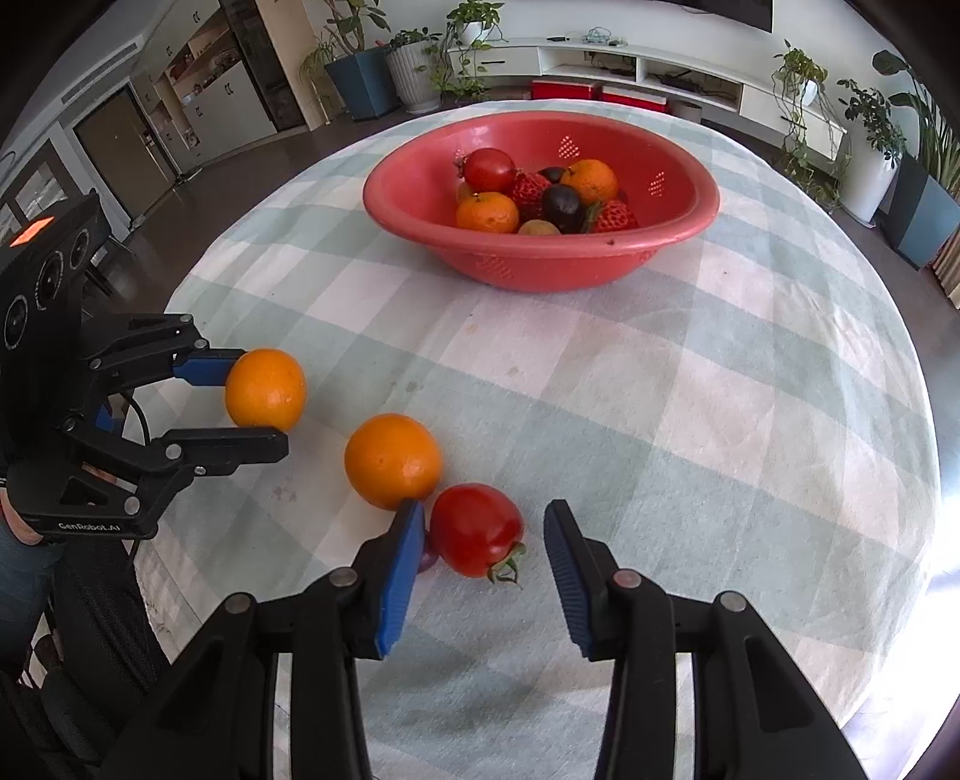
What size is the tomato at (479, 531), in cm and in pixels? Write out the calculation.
True size ≈ 3.2 cm
Edge pixels: (429, 521), (521, 540)
Apparent size = √((521 - 429)² + (540 - 521)²) = 94 px
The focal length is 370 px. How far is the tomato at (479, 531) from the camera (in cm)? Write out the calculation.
Depth = focal length · true size / apparent size = 370 · 3.2 / 94 = 12.6 cm
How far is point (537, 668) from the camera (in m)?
0.110
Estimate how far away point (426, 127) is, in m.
0.345
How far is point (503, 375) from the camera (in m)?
0.168
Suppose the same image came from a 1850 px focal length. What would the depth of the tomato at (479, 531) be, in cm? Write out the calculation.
Depth = focal length · true size / apparent size = 1850 · 3.2 / 94 = 63.0 cm
